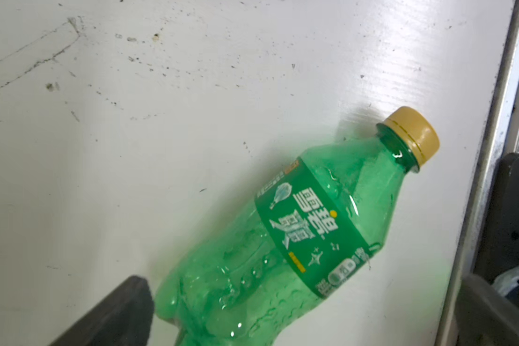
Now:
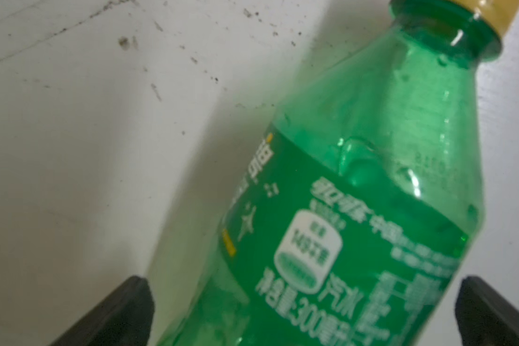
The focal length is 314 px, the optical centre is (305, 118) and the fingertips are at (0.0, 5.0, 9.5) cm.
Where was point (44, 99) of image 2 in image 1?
out of view
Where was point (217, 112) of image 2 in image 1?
[118, 124]
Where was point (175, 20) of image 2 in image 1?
[83, 68]
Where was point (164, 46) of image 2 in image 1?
[77, 86]
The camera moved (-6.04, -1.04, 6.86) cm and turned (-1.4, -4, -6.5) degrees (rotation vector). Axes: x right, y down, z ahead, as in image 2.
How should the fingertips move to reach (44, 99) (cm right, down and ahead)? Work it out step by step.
Match in image 1: out of view, so can't triangulate
Depth ≈ 11.3 cm
Right of the camera = (x − centre x) × depth ÷ focal length = (44 − 305) × 11.3 ÷ 314 = -9.4 cm
Down from the camera = (y − centre y) × depth ÷ focal length = (99 − 118) × 11.3 ÷ 314 = -0.7 cm
Offset = (right, down, depth) − fingertips = (-9.4, -0.7, 11.3) − (0.0, 5.0, 9.5) = (-9.4, -5.7, 1.8) cm
Would closing now pinch that exact spot? no
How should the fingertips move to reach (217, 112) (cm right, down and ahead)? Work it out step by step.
Match in image 1: (118, 124)
Lens distortion: small
Without the rotation = (118, 124) rotated by (1.4, 4, 6.5) degrees = (147, 97)
Shift in x = 147 − 217 = -70 px
Pixels from centre = 147 − 305 = -158 px
Depth = (focal length × move right − pixels from centre × move ahead) ÷ shift = (314 × (-6.04) − (-158) × 6.86) ÷ (-70) = (-1896.56 − (-1083.88)) ÷ (-70) = -812.68 ÷ (-70) = 11.6 cm
Right of the camera = (x − centre x) × depth ÷ focal length = (217 − 305) × 11.6 ÷ 314 = -3.3 cm
Down from the camera = (y − centre y) × depth ÷ focal length = (112 − 118) × 11.6 ÷ 314 = -0.2 cm
Offset = (right, down, depth) − fingertips = (-3.3, -0.2, 11.6) − (0.0, 5.0, 9.5) = (-3.3, -5.2, 2.1) cm
Would closing now pinch that exact spot? no
